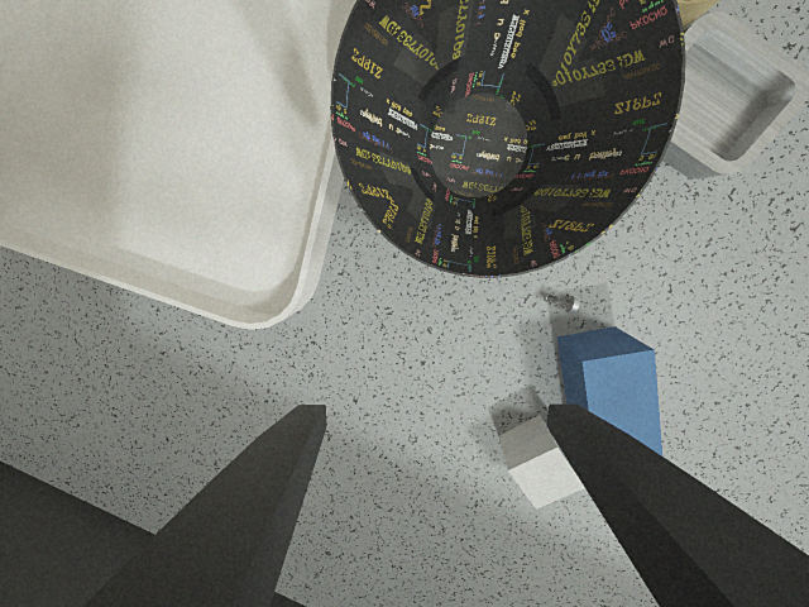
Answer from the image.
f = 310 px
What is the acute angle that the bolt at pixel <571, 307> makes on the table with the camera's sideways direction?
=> about 16 deg
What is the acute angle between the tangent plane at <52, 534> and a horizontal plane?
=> about 90 deg
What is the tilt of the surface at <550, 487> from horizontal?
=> about 0 deg
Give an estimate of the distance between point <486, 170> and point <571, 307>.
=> about 11.1 cm
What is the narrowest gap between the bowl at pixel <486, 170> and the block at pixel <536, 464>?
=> about 13.6 cm
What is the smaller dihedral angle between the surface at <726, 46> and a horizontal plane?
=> about 90 deg
